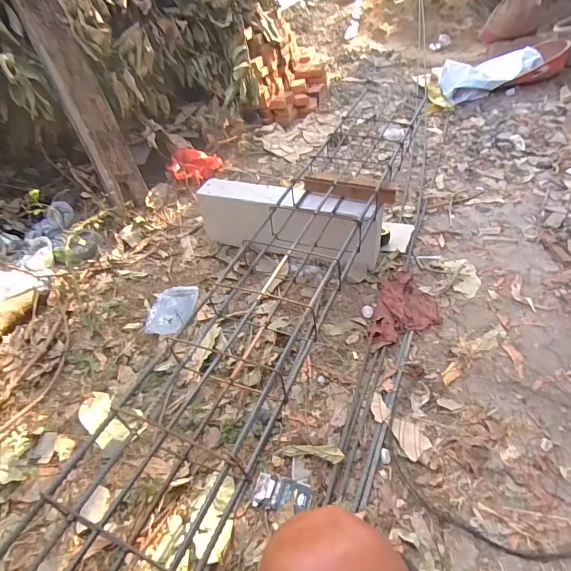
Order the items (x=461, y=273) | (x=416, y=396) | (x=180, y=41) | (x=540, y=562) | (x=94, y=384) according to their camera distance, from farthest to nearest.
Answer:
(x=180, y=41) → (x=461, y=273) → (x=94, y=384) → (x=416, y=396) → (x=540, y=562)

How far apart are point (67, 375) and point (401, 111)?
1857 millimetres

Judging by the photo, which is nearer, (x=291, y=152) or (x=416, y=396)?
(x=416, y=396)

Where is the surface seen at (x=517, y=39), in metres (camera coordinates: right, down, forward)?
(1.297, -1.375, 2.232)

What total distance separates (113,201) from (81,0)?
0.60 m

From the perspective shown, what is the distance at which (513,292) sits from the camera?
1107 mm

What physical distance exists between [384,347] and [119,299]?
780 mm

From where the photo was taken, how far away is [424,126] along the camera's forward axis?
1.87 meters

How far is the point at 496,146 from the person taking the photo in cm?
167.4

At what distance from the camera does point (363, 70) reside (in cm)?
232.7

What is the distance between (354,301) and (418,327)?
7.28 inches

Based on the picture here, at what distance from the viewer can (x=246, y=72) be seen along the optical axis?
1.64 m

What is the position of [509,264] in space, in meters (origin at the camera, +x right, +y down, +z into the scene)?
(0.666, -0.063, 1.185)

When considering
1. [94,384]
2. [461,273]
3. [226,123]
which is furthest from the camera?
[226,123]

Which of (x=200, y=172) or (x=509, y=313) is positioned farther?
(x=200, y=172)

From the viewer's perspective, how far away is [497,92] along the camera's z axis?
6.442ft

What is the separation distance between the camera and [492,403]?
87.5 cm

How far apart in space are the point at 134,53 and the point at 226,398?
4.017 feet

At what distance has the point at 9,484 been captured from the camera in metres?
0.81

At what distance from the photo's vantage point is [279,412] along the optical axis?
903 millimetres

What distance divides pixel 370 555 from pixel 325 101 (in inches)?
82.37

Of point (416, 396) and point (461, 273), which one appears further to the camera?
point (461, 273)

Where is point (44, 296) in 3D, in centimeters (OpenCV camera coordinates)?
(-69.9, 3.2, 115.5)
